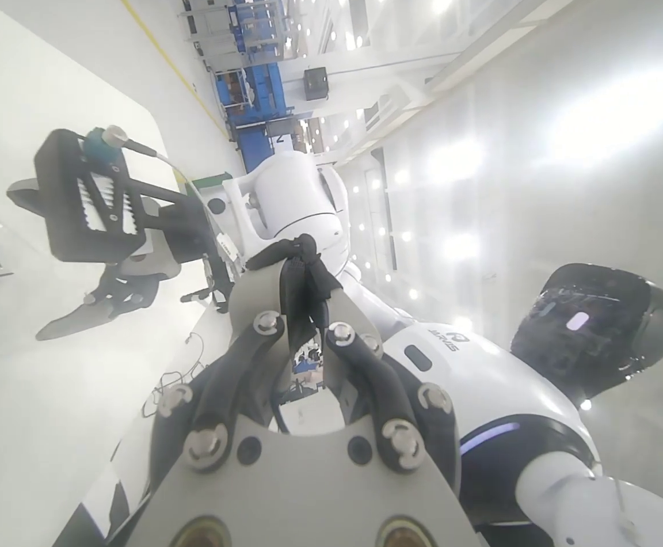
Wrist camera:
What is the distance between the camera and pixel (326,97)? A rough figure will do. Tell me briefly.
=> 5.1 m, roughly.
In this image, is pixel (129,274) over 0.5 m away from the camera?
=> no
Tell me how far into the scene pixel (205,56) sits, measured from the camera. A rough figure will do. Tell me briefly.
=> Roughly 3.9 m from the viewpoint.
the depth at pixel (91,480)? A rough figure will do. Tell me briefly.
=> About 0.3 m from the camera.
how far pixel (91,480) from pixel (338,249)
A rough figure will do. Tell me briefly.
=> Around 0.4 m, point to point.
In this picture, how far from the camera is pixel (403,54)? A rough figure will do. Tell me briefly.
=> 4.9 m, roughly.
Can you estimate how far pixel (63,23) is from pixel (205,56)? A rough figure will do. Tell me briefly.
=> 3.4 m or so.
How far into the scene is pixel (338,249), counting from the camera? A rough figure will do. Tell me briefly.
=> I'd say 0.3 m.
